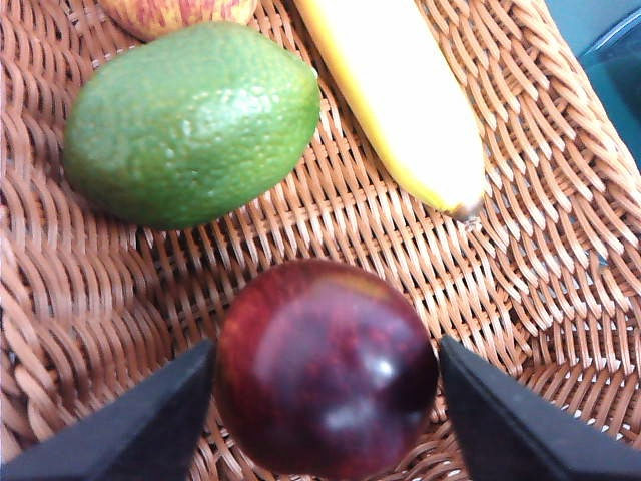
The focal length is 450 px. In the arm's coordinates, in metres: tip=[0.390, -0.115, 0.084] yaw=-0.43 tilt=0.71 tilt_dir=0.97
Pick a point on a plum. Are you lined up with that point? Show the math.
Plum: at (326, 366)
Going straight down, the gripper lands at: (331, 350)
Offset right in the picture ≈ -0.004 m
Offset up in the picture ≈ -0.006 m
Picture right, in the arm's axes = (cos(yaw), sin(yaw)) = (cos(-0.43), sin(-0.43)) = (0.909, -0.417)
Picture up, in the arm's axes = (-sin(yaw), cos(yaw)) = (0.417, 0.909)
Move = offset right * picture right + offset up * picture up = -0.004 * (0.909, -0.417) + (-0.006) * (0.417, 0.909) = (-0.006, -0.004) m
Target = tip + move = (0.390, -0.115) + (-0.006, -0.004) = (0.384, -0.119) m
Length of the move = sqrt((-0.006)^2 + (-0.004)^2) = 0.007 m
Lined up (within 0.02 m)? 0.007 < 0.02, so yes
